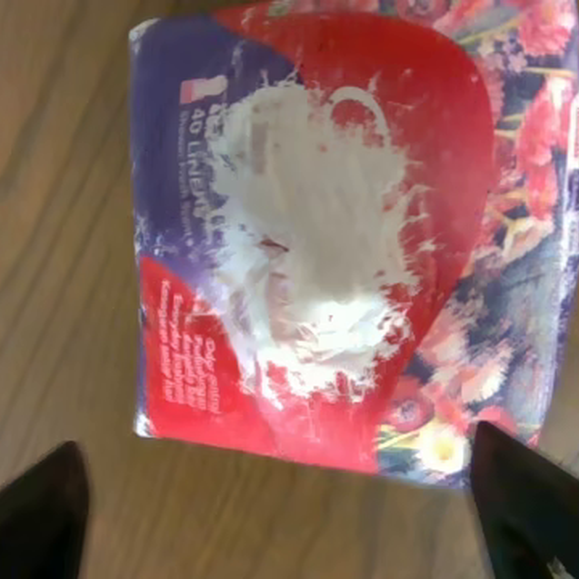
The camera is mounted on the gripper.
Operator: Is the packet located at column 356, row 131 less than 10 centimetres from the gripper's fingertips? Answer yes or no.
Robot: Yes.
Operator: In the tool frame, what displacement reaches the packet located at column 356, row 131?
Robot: Right by 2.1 centimetres, up by 5.4 centimetres and forward by 5.4 centimetres.
